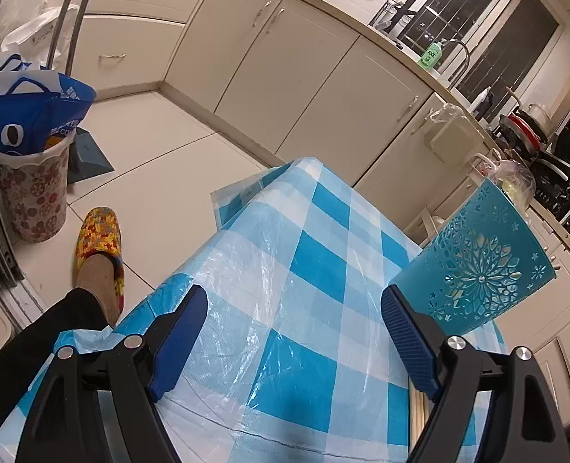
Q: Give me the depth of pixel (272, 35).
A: 88.5 cm
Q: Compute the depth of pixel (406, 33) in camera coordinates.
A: 117.3 cm
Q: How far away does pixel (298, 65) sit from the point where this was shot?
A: 93.4 cm
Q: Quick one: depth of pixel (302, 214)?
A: 26.8 cm
